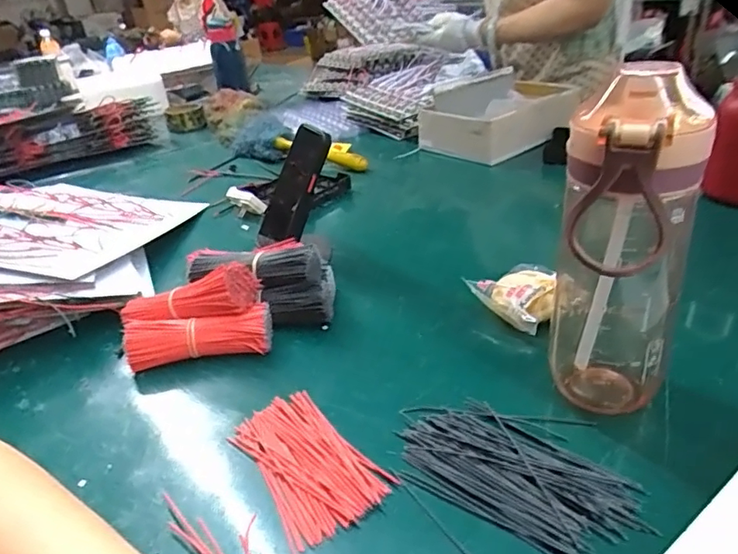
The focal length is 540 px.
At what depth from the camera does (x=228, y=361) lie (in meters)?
0.461

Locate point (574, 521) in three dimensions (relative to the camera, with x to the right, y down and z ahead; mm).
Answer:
(113, 134, 297)

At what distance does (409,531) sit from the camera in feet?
1.006

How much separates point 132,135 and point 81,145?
0.367 feet

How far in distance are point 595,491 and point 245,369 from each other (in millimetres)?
275

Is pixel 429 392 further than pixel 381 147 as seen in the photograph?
No

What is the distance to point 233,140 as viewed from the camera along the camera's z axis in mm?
1014

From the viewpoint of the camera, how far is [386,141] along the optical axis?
0.998 m

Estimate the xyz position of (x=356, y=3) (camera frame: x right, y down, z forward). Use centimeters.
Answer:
(-2.6, -54.9, 109.1)

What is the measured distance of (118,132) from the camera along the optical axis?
3.440ft

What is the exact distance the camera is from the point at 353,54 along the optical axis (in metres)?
1.323

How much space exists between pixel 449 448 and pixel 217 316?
225 mm

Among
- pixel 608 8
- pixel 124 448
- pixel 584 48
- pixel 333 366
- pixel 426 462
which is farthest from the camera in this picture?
pixel 584 48

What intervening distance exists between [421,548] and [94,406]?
28.1 centimetres

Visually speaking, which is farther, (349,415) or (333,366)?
(333,366)

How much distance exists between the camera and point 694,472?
0.323 metres

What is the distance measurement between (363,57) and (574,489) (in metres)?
1.195

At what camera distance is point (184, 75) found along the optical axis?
154.3 centimetres

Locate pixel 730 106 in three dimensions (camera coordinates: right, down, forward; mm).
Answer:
(378, -178, 568)

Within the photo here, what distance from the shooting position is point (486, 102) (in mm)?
774

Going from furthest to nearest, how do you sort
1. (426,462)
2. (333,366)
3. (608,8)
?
1. (608,8)
2. (333,366)
3. (426,462)

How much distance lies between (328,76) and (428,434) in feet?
3.672

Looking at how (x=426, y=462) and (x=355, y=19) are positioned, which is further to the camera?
(x=355, y=19)
